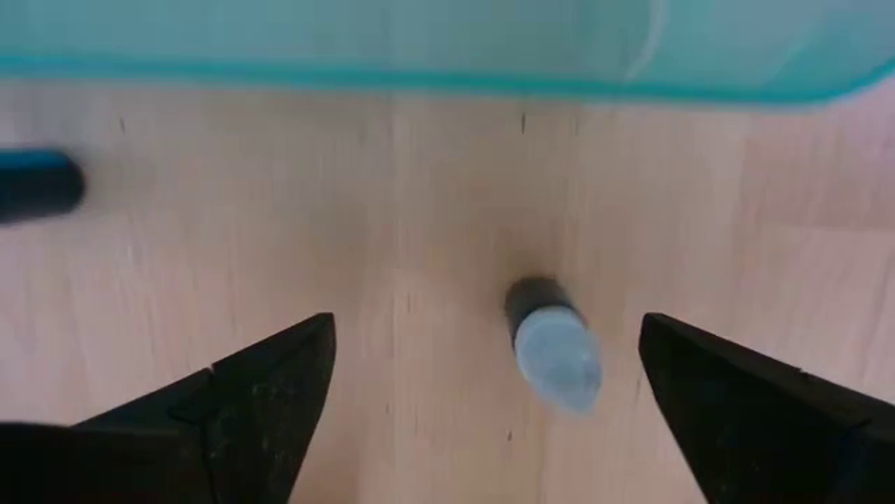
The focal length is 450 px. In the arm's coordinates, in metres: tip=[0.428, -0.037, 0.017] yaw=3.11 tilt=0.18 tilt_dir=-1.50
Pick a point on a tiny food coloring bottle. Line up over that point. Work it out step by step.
Tiny food coloring bottle: at (551, 349)
Where the gripper would land: (488, 310)
Gap right in the image ≈ 0.012 m
Gap up in the image ≈ 0.002 m
Image right, in the arm's axes = (cos(yaw), sin(yaw)) = (cos(3.11), sin(3.11)) = (-1.000, 0.032)
Image up, in the arm's axes = (-sin(yaw), cos(yaw)) = (-0.032, -1.000)
Move = gap right × image right + gap up × image up = 0.012 × (-1.000, 0.032) + 0.002 × (-0.032, -1.000) = (-0.012, -0.002) m
Target = tip + move = (0.428, -0.037) + (-0.012, -0.002) = (0.416, -0.039) m
Distance to move = √((-0.012)² + (-0.002)²) = 0.012 m
Lined up before the move (within 0.02 m)? 0.012 < 0.02, so yes
